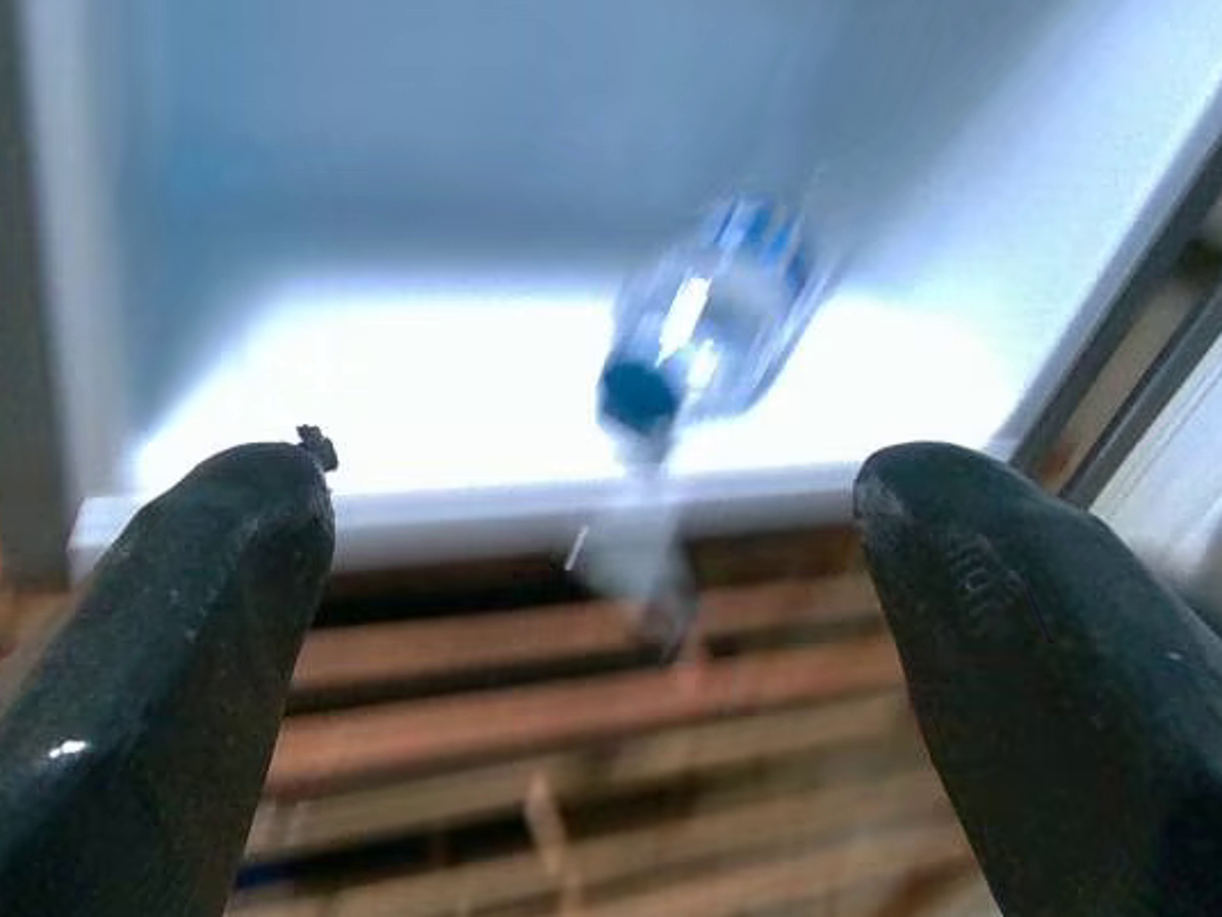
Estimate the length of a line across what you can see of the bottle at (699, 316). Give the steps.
True span: about 6.7 cm
Edges: (655, 265), (762, 389)
Span in pixels = sqrt((762 - 655)^2 + (389 - 265)^2) = 164 px
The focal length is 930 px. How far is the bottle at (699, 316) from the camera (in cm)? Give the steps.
Distance = focal length * true span / span in pixels = 930 * 6.7 / 164 = 38.0 cm
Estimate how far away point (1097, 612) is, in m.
0.065
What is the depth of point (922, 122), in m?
0.421
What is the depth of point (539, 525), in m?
0.313
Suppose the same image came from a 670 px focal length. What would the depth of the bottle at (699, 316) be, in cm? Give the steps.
Distance = focal length * true span / span in pixels = 670 * 6.7 / 164 = 27.4 cm
